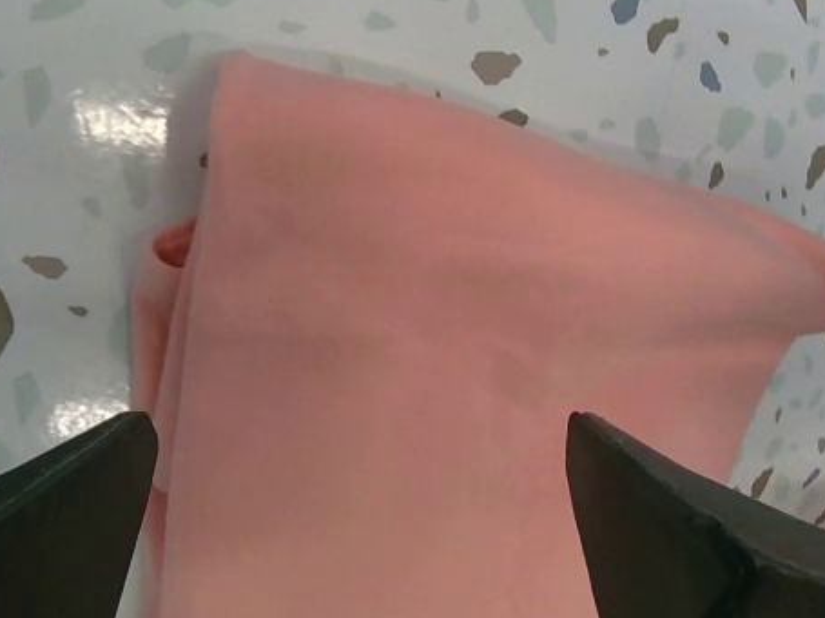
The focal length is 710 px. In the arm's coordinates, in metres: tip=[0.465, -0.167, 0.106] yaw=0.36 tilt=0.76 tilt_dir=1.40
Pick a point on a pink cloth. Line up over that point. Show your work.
Pink cloth: pixel (437, 446)
Spot straight below the gripper: (263, 349)
Offset right in the image ≈ 0.062 m
Offset up in the image ≈ -0.043 m
Image right, in the arm's axes = (cos(yaw), sin(yaw)) = (cos(0.36), sin(0.36)) = (0.936, 0.352)
Image up, in the arm's axes = (-sin(yaw), cos(yaw)) = (-0.352, 0.936)
Move = offset right × image right + offset up × image up = 0.062 × (0.936, 0.352) + (-0.043) × (-0.352, 0.936) = (0.073, -0.018) m
Target = tip + move = (0.465, -0.167) + (0.073, -0.018) = (0.538, -0.185) m
Distance to move = √(0.073² + (-0.018)²) = 0.075 m
Lined up to begin with (within 0.02 m)? 0.075 ≥ 0.02, so no
